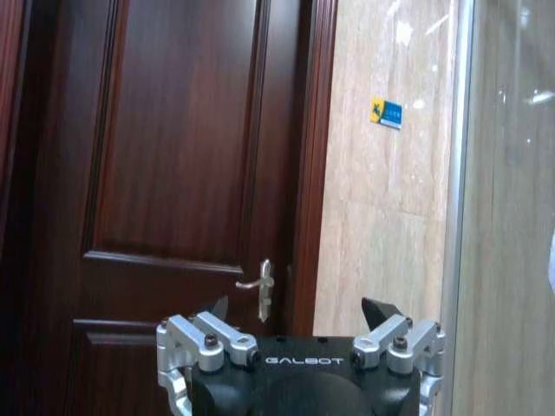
### Camera-to-point at (x=22, y=346) range?
70.0 centimeters

### Camera-to-point at (x=117, y=246) range?
77.5 centimeters

### Camera-to-point at (x=275, y=311) range?
89.1 centimeters

### Camera-to-point at (x=314, y=139) range?
83.7 centimeters

### Camera-to-point at (x=233, y=205) range?
87.4 centimeters

### Camera-to-point at (x=370, y=29) range?
93.3 centimeters

### How far into the scene is the point at (x=65, y=97), counting from the camera?
74.5 centimeters

